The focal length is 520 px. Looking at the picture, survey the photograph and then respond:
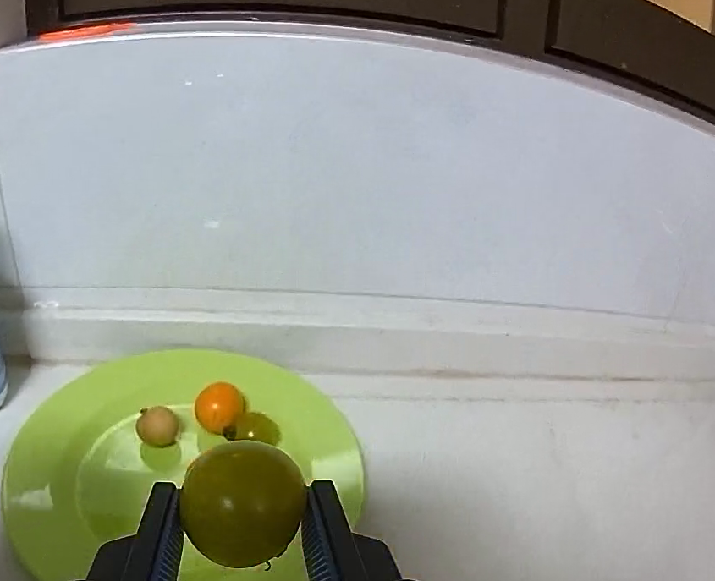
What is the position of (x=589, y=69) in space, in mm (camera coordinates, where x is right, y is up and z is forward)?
(209, 193, 395)

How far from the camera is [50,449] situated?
0.275 metres

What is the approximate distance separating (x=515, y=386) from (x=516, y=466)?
0.309 feet

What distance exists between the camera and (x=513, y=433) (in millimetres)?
381

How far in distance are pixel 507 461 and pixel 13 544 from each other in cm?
32.6

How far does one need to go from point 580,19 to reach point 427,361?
0.324m

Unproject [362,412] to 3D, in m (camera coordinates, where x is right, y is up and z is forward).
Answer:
(0.005, -0.089, 0.377)

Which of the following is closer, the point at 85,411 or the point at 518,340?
the point at 85,411

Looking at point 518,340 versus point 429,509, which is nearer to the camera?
point 429,509

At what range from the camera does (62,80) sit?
0.281 m

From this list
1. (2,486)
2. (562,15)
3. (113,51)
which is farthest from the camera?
(562,15)

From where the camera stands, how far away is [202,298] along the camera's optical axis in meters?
0.379

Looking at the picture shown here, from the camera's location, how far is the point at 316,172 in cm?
34.6

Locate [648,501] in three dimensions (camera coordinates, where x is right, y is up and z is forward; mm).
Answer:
(235, -149, 337)

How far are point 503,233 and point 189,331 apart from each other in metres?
0.250

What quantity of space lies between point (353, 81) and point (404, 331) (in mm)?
188

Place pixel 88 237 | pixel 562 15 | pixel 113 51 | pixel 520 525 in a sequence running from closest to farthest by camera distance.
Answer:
pixel 113 51
pixel 520 525
pixel 88 237
pixel 562 15

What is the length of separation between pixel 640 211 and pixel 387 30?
0.248m

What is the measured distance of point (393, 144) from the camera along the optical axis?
13.55 inches

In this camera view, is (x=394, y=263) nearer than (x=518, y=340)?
Yes

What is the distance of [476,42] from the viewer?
0.377 meters

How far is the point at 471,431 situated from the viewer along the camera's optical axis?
0.376 m

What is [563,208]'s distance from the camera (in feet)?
1.264
